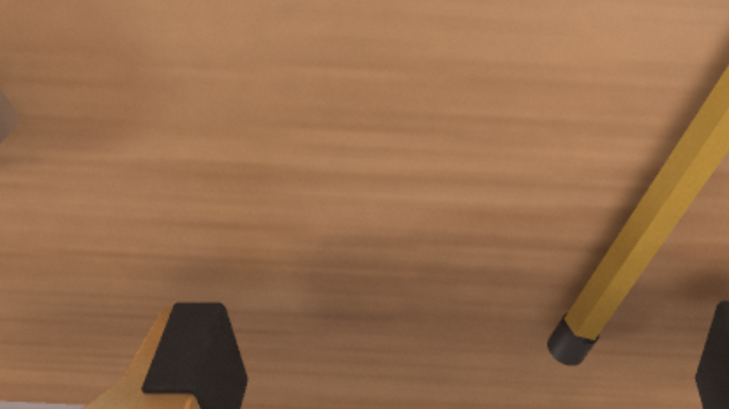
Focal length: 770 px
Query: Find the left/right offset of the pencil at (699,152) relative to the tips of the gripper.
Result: right: 3 cm
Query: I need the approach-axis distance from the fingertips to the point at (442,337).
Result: roughly 1 cm
